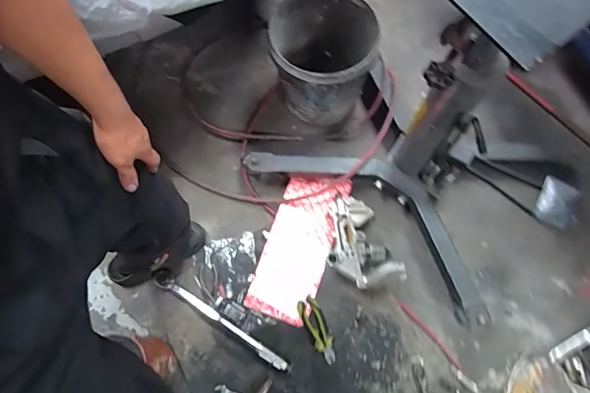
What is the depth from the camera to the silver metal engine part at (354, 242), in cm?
117.3
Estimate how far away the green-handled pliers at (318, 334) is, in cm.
112.2
